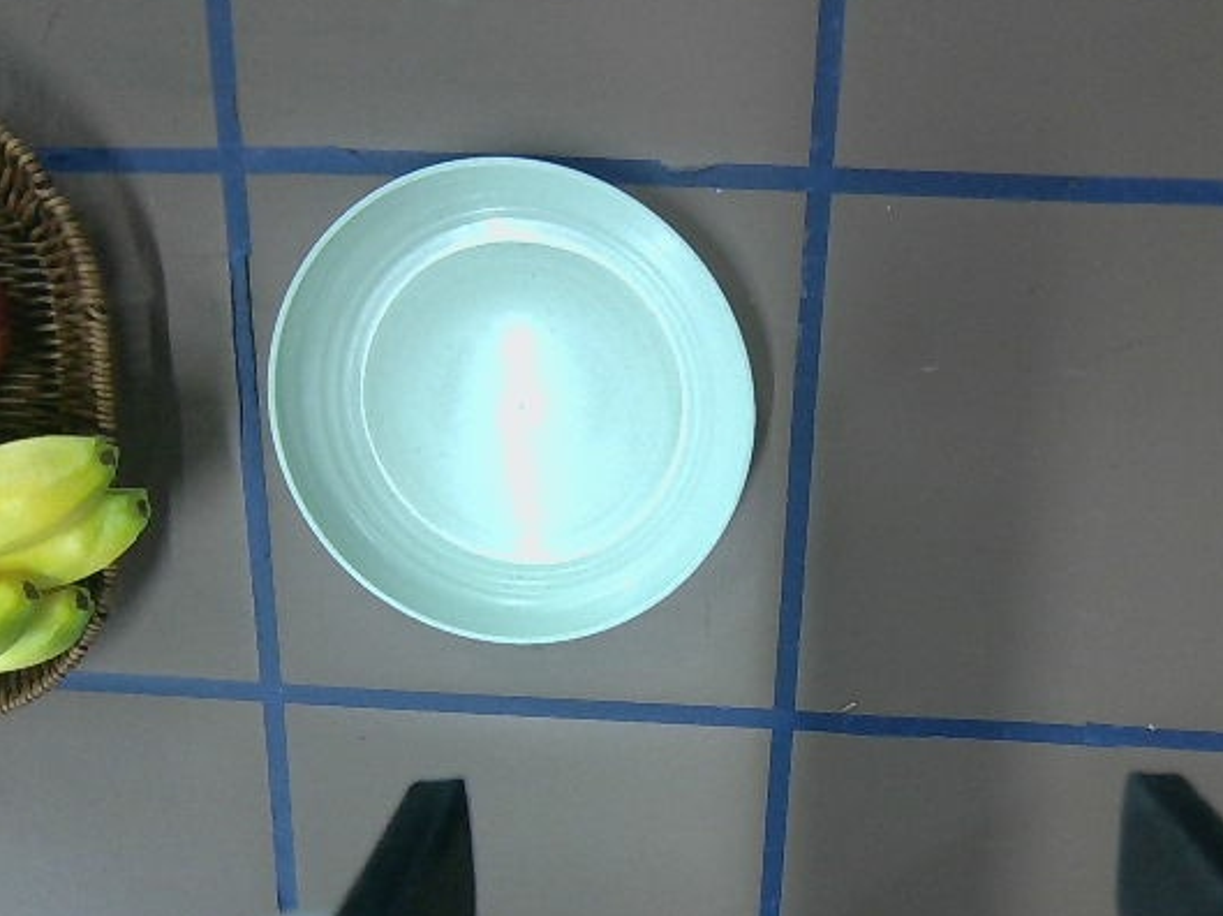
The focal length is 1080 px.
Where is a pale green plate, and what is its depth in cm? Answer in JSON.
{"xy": [509, 389], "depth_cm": 45.2}
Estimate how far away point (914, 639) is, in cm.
48.2
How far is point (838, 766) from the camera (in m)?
0.502
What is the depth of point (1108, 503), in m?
0.461
